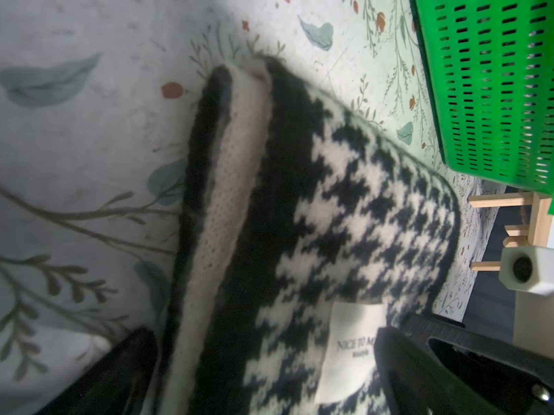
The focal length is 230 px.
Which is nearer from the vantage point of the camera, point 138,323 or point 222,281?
point 222,281

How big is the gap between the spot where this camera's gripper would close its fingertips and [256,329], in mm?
23

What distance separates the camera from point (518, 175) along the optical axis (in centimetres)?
23.3

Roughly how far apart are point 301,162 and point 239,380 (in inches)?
2.68

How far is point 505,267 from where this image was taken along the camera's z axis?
7.82 inches

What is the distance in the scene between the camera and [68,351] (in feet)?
0.25

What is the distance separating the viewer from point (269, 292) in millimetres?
76

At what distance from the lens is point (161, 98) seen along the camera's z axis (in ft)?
0.27

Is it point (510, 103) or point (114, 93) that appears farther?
point (510, 103)

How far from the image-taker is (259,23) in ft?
0.34

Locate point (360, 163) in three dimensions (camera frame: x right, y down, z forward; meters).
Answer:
(0.031, -0.016, 0.089)

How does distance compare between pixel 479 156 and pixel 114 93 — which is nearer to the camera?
pixel 114 93

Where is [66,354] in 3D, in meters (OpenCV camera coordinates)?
(-0.074, 0.048, 0.076)

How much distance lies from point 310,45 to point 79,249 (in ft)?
0.45

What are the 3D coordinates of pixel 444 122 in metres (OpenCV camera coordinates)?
(0.163, -0.078, 0.239)

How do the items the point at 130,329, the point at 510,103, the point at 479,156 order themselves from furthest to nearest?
the point at 479,156
the point at 510,103
the point at 130,329

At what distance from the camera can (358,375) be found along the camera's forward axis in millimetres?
117

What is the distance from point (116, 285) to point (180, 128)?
6.1 cm

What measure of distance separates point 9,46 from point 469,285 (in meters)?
0.72

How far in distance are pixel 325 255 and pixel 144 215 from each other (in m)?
0.07

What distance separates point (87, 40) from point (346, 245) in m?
0.11

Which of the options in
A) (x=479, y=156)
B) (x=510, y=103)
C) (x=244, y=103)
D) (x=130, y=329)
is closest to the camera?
(x=244, y=103)

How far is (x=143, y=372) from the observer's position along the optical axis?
0.280 ft

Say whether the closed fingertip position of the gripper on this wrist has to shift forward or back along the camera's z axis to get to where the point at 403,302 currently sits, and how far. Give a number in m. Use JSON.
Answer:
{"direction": "forward", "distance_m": 0.052}

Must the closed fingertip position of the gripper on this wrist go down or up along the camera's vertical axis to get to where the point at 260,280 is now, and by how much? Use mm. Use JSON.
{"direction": "up", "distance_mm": 29}

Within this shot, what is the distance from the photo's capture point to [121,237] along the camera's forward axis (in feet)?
0.27

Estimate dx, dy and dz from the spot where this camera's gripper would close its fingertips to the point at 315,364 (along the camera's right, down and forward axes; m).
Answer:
(0.022, 0.011, 0.002)
